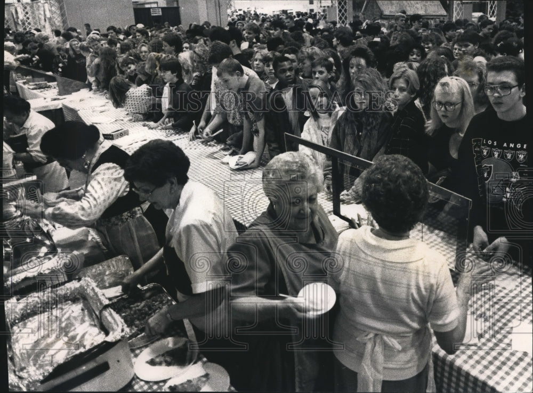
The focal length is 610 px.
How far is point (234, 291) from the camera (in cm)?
196.2
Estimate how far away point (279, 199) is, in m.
1.94
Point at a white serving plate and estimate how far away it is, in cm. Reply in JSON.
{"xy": [161, 370], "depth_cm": 207.0}
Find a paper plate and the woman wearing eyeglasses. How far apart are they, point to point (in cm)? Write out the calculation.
Paper plate: at (198, 371), depth ≈ 204.2 cm
Woman wearing eyeglasses: at (183, 234), depth ≈ 209.7 cm
Gap in the image plane ≈ 45.7 cm
Depth gap = 209.7 - 204.2 = 5.5 cm
Straight-line distance = √(gap in the image plane² + depth gap²) = √(45.7² + 5.5²) = 46.0 cm
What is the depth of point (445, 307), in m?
1.71
